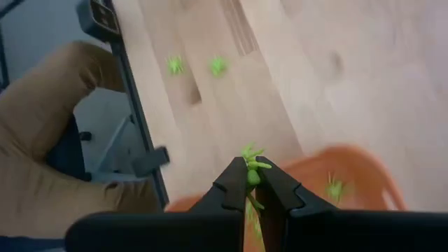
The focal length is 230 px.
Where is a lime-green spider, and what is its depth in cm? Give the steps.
Location: (175, 60)
Edge pixels: (174, 56), (177, 74)
Size in the image = √((177 - 174)² + (74 - 56)²) = 18 px
True size ≈ 2.9 cm
Depth = focal length · true size / size in the image = 230 · 2.9 / 18 = 37.1 cm
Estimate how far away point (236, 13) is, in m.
0.314
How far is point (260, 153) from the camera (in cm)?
29.4
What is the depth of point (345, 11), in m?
0.265
